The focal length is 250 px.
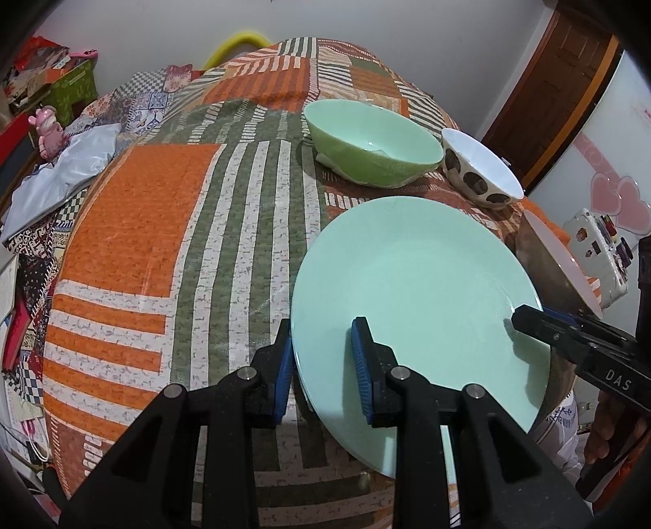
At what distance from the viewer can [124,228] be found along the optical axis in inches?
5.86

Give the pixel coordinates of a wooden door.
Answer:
(557, 89)

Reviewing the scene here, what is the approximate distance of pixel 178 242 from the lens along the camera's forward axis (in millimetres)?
155

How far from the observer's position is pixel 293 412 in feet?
0.364

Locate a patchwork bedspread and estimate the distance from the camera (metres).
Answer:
(170, 228), 0.160 metres

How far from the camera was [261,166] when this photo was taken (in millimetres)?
215

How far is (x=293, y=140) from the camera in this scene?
253 mm

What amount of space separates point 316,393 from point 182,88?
979mm

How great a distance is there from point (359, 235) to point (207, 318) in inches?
4.15

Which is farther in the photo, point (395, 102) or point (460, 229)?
point (395, 102)

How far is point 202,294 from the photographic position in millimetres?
140

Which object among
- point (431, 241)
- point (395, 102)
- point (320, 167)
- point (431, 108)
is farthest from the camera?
point (431, 108)

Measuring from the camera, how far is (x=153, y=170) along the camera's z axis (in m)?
0.190

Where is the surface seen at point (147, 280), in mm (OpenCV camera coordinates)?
(-118, 12, 134)

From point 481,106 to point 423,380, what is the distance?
2.510m

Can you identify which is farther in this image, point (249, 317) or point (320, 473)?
point (249, 317)

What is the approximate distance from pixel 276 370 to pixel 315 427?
54mm

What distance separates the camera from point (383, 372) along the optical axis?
77 mm

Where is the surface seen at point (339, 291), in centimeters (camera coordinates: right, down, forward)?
(0.7, 1.5, 13.1)
